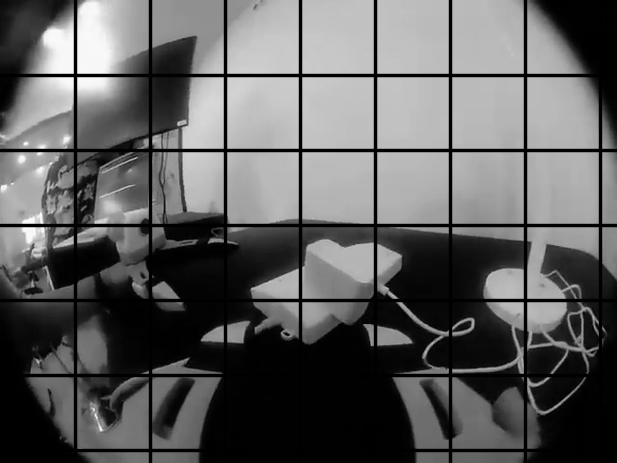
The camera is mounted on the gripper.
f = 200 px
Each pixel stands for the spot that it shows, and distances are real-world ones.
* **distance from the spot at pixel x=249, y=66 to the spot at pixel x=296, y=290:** 132.3 cm.
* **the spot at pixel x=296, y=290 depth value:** 20.4 cm.
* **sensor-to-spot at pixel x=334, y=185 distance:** 71.3 cm.
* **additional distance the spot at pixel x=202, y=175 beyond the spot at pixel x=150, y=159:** 116.5 cm.
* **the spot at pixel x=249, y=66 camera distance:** 90.0 cm.
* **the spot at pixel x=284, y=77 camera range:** 74.6 cm.
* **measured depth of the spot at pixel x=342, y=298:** 16.0 cm.
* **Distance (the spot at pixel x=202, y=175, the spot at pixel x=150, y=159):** 128.9 cm.
